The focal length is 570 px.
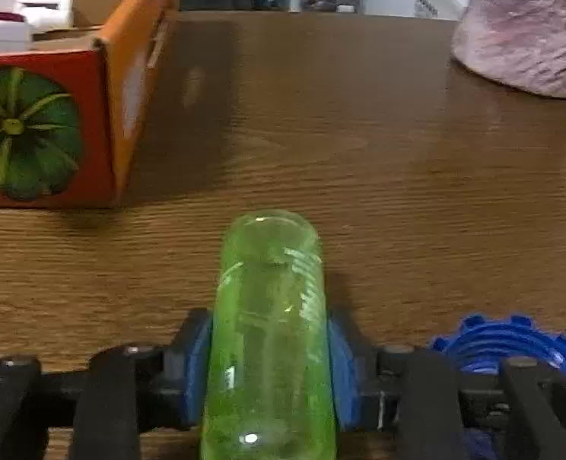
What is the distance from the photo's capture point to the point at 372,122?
296 mm

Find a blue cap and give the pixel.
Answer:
(511, 344)

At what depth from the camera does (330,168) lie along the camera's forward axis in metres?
0.258

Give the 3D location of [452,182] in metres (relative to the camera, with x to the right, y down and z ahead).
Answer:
(0.079, -0.021, 0.256)

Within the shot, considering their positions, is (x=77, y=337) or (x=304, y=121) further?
(x=304, y=121)

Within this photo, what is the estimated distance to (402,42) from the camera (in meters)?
0.399

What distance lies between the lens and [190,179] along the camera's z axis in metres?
0.246

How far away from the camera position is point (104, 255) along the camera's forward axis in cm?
20.5

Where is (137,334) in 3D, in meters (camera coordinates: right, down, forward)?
(-0.047, 0.034, 0.177)

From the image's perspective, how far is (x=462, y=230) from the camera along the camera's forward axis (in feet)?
0.747

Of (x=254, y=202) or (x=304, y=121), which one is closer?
(x=254, y=202)

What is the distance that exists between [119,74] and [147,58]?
0.072 metres

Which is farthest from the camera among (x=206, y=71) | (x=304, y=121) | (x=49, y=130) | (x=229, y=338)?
(x=206, y=71)

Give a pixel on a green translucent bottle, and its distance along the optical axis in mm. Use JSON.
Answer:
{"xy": [271, 352], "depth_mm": 118}

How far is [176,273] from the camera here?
20.0cm

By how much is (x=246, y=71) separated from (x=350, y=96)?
2.65 inches

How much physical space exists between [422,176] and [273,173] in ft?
0.227

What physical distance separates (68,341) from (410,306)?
0.378 feet

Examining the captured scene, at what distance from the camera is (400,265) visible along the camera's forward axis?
0.209m
